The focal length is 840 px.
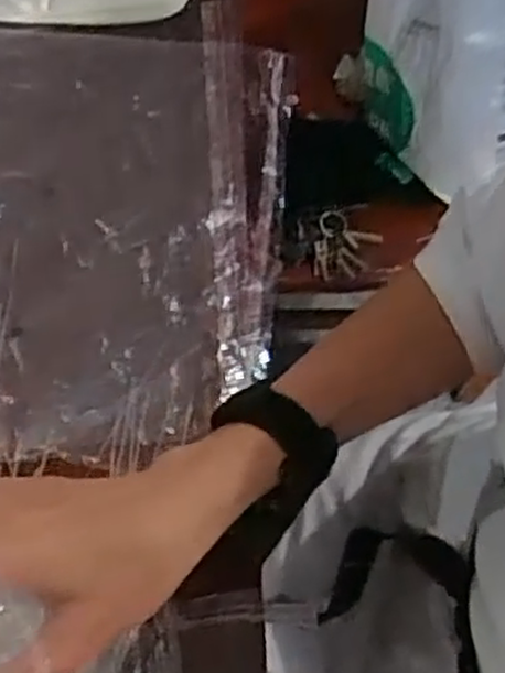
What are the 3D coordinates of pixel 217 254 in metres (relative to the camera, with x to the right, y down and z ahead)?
(-0.021, -0.048, 0.499)

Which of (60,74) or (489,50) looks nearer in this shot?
(60,74)

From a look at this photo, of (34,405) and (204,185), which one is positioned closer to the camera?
(34,405)

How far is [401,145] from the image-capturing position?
3.061ft

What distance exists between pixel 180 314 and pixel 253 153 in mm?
124

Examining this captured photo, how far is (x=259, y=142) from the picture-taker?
0.539m

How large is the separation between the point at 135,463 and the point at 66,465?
1.38 inches

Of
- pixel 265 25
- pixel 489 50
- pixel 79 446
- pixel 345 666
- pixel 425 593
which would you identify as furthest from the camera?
pixel 265 25

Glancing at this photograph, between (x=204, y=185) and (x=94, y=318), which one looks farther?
(x=204, y=185)

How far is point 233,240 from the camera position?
0.505 meters

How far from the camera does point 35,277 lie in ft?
1.581

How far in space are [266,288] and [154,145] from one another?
118 mm

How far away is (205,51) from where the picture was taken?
0.545 m

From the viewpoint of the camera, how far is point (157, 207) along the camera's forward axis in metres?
0.510

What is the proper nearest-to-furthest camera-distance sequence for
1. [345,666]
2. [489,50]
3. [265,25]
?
1. [345,666]
2. [489,50]
3. [265,25]

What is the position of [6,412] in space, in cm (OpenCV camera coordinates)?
(-13.0, 4.0, 43.9)

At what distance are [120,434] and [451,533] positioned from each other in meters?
0.213

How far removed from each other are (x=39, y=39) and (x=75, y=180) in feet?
0.357

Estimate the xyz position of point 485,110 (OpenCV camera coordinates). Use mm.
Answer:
(225, -218, 839)

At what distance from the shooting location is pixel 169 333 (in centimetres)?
47.1

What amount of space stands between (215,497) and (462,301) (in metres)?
0.159

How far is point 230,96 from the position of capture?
0.544 m

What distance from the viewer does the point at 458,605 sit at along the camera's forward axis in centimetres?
47.8
